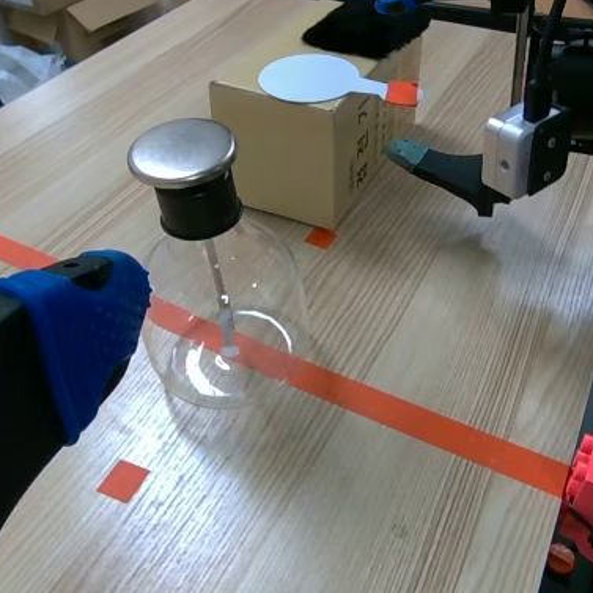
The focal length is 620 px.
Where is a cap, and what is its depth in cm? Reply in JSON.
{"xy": [184, 158], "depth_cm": 27.2}
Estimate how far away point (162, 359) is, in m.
0.327
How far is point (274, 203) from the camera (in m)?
0.474
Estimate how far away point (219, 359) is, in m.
0.324
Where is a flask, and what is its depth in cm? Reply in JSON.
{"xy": [222, 342], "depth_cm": 32.0}
